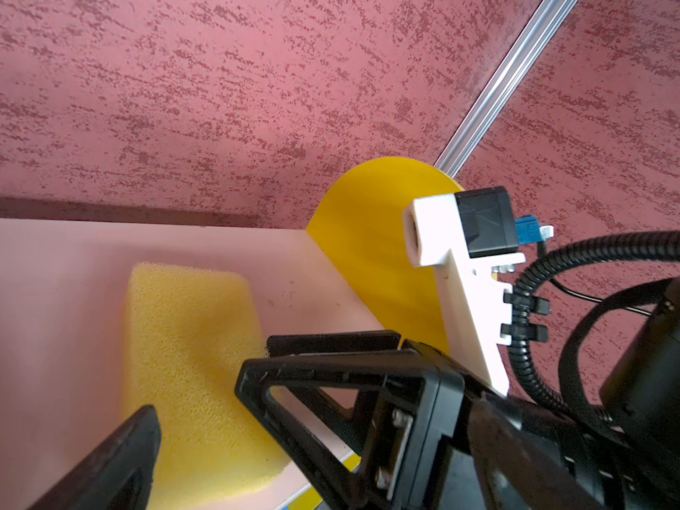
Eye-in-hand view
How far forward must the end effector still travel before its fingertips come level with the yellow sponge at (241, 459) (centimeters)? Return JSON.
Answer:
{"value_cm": 3}
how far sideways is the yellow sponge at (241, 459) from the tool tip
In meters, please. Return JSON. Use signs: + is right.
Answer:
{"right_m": -0.03}
